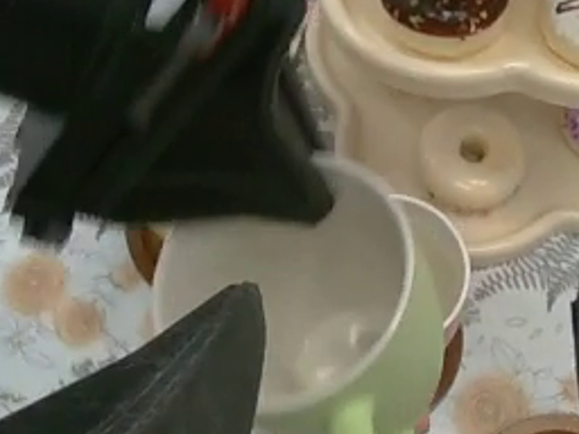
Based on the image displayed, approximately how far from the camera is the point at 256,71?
218 mm

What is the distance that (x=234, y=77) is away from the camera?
0.219 meters

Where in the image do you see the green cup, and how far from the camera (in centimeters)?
(335, 313), 32.4 centimeters

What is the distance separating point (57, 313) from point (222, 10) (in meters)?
0.414

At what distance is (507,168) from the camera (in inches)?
21.20

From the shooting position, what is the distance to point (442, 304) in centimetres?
43.8

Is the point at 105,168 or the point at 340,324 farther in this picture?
the point at 340,324

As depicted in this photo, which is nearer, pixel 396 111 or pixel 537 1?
pixel 537 1

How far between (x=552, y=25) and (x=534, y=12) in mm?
31

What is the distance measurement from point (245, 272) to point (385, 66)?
17.3cm

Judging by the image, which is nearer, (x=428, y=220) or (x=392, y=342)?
(x=392, y=342)

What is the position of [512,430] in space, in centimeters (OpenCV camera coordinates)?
(12.7, 12.2, 49.7)

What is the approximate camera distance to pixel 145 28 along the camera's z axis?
0.619 ft

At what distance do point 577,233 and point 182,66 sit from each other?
0.405 metres

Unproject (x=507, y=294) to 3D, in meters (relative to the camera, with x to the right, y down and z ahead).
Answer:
(0.135, 0.048, 0.538)

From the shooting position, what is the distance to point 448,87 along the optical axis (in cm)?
43.4

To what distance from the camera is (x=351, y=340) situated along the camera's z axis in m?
0.324

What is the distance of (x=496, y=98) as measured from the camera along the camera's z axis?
22.97 inches
